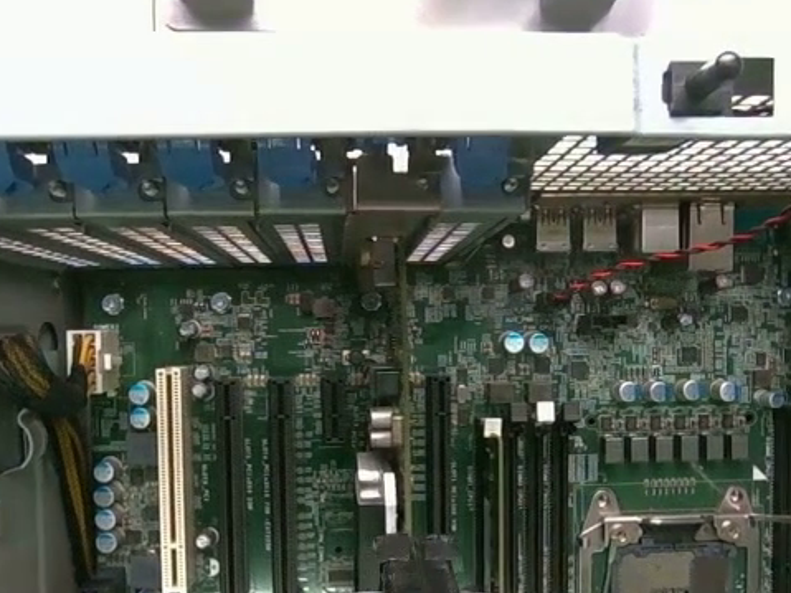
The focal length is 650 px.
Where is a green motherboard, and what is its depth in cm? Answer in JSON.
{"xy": [585, 440], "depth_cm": 26.2}
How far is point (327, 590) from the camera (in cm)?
25.8
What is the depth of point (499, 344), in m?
0.26
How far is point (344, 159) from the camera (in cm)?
14.4
